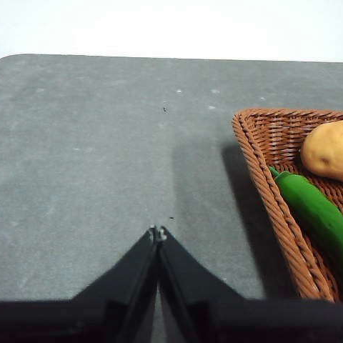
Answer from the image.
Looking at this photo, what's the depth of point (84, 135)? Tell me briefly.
The camera is separated from point (84, 135) by 16.5 in.

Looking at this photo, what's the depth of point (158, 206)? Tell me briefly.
The camera is separated from point (158, 206) by 12.5 in.

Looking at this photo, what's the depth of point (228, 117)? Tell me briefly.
The camera is separated from point (228, 117) by 19.3 in.

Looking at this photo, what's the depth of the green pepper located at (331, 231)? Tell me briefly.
The camera is separated from the green pepper located at (331, 231) by 9.9 in.

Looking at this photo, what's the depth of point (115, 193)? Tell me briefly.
The camera is separated from point (115, 193) by 12.9 in.

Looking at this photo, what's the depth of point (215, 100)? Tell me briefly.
The camera is separated from point (215, 100) by 21.4 in.

